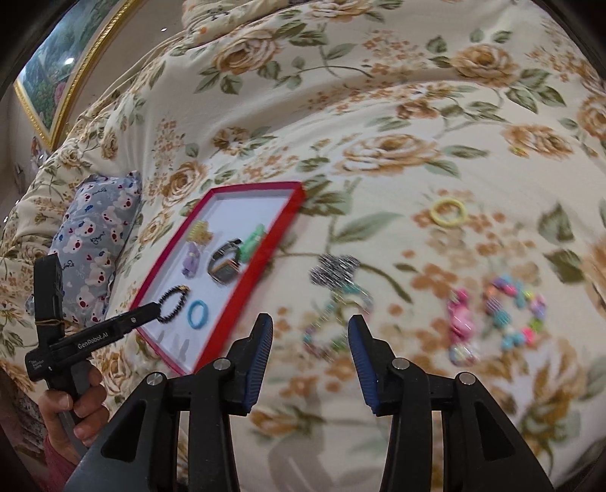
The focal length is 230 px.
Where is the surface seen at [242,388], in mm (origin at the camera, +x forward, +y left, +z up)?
(69, 22, -44)

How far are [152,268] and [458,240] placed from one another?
44.1 cm

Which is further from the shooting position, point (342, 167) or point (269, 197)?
point (269, 197)

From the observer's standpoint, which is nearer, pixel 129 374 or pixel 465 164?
pixel 465 164

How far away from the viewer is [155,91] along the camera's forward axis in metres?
0.43

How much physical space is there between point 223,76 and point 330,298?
0.59 metres

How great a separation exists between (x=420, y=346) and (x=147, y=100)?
0.83 metres

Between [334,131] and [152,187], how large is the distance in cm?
59.2

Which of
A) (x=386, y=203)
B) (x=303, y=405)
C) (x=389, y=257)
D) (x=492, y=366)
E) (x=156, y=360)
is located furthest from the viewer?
(x=156, y=360)

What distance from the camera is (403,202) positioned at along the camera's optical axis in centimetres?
24.5

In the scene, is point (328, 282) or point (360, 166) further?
point (360, 166)

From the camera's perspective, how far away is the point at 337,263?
24.1 cm

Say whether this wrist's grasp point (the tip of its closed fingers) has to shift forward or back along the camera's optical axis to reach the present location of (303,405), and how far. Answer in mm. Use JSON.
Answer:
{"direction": "forward", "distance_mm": 25}

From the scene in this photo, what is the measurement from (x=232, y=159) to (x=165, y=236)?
25.3 cm

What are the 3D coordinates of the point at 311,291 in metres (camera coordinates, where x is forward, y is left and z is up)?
(0.232, -0.003, -0.031)

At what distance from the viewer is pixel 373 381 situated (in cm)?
7.3

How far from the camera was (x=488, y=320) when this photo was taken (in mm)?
136

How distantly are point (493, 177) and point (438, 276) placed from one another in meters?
0.16

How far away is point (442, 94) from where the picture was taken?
0.34 m

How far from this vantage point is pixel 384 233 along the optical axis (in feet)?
0.77

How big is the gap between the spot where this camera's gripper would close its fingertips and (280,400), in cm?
9.3

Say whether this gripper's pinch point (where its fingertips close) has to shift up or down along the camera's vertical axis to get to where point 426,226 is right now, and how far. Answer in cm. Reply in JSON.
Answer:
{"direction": "up", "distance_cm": 7.1}

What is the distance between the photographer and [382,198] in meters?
0.26

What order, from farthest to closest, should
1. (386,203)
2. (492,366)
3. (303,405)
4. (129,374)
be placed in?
(129,374) → (386,203) → (303,405) → (492,366)

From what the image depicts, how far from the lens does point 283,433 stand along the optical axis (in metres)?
0.14

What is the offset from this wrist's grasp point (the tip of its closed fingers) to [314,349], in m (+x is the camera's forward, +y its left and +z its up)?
(0.059, -0.005, -0.039)

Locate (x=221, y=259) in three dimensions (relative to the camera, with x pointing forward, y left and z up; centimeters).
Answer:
(32.1, 12.4, 0.1)
